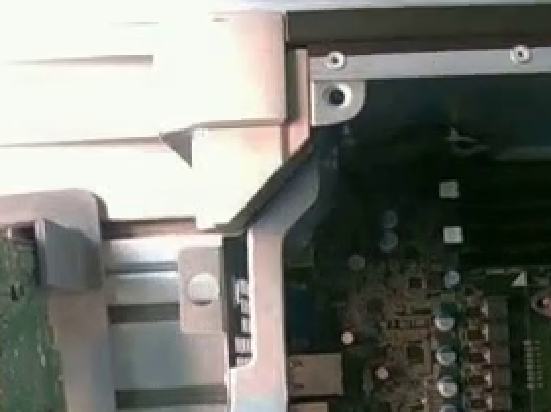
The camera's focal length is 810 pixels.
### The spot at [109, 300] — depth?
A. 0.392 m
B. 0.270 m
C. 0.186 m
A

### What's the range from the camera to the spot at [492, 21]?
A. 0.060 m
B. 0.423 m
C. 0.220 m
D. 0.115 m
C

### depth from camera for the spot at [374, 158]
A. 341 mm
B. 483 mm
A

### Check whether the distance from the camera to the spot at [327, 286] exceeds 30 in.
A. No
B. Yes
A

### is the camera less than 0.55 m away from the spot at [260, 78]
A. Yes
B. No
A

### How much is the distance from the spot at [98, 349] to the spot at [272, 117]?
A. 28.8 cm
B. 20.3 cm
B

